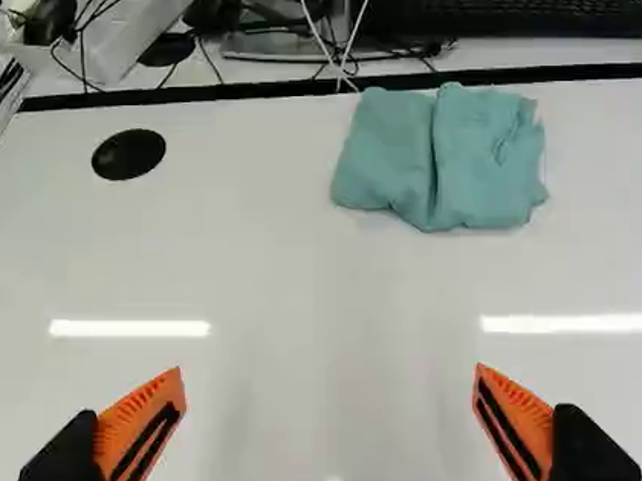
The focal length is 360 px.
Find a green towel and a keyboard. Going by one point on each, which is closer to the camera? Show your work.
Green towel: pixel (451, 159), depth ≈ 37.8 cm
Keyboard: pixel (402, 11), depth ≈ 50.3 cm
Depths: 37.8 < 50.3
Closer to the camera: green towel
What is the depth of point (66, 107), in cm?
50.8
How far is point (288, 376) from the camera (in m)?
0.30
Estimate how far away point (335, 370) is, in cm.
30.1
